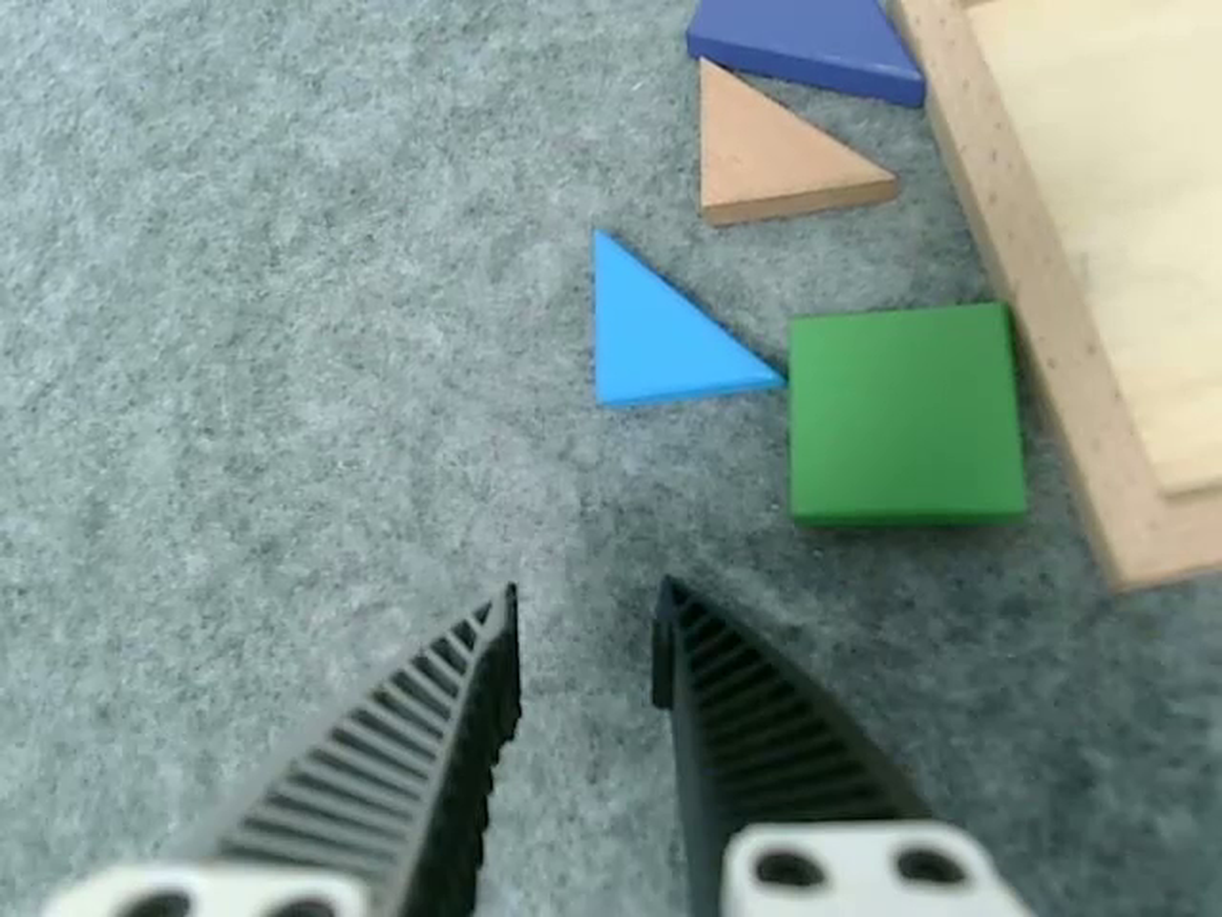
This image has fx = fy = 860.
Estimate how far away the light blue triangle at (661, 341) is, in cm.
14.1
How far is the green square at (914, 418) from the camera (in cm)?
12.1
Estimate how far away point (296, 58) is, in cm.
18.4
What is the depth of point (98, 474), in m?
0.172
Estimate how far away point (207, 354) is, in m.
0.172
